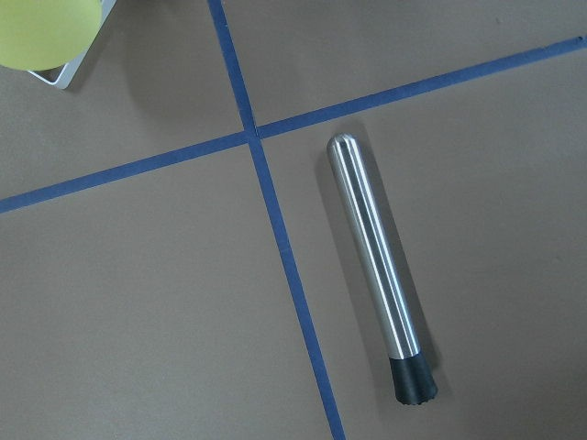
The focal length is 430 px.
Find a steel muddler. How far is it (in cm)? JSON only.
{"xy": [382, 275], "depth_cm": 31.9}
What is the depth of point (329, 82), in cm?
32.7
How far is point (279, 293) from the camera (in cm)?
33.7
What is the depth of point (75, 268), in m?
0.333
